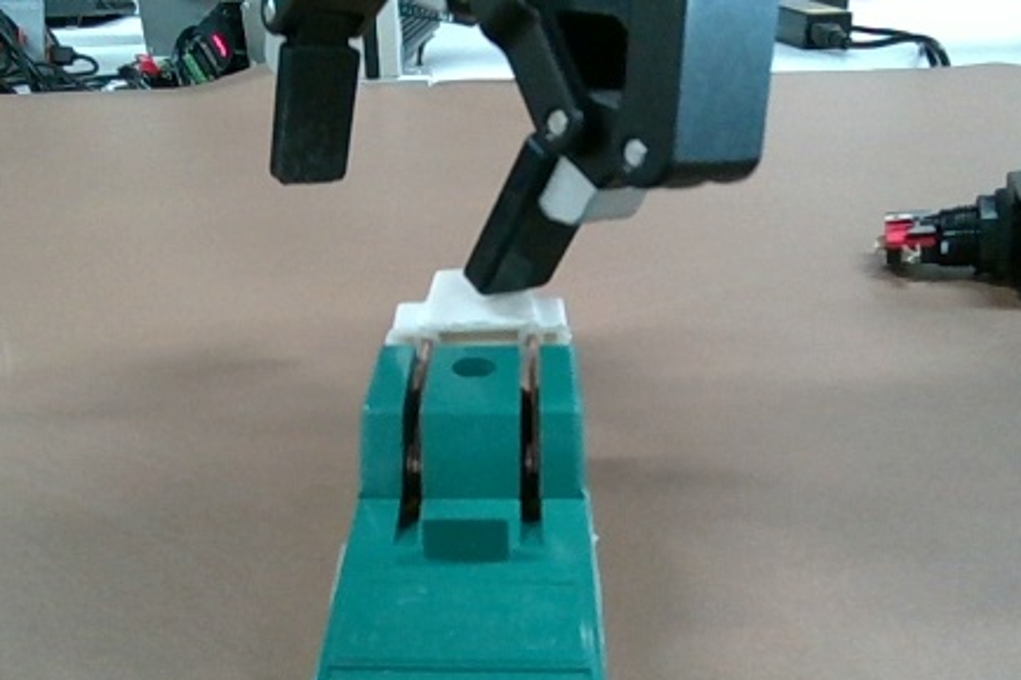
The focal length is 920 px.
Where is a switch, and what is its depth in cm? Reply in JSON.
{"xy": [462, 674], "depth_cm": 13.1}
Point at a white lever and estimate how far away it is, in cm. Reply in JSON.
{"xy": [481, 304], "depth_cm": 20.9}
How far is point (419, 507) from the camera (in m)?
0.168
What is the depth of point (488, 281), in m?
0.210
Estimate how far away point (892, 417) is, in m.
0.252
